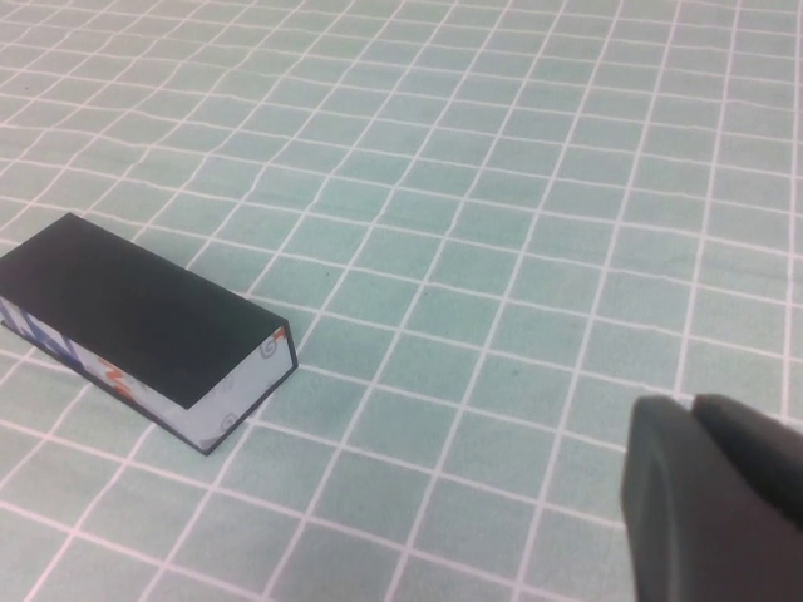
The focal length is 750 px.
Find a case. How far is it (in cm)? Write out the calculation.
Location: (138, 320)
Endpoints: (100, 387), (178, 266)
Apparent span = sqrt((178 - 100)^2 + (387 - 266)^2) = 144 px
Real span: about 7.4 cm
Depth = focal length * real span / apparent span = 750 * 7.4 / 144 = 38.5 cm
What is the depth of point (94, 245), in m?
0.431
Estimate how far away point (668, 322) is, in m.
0.410
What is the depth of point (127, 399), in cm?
38.6
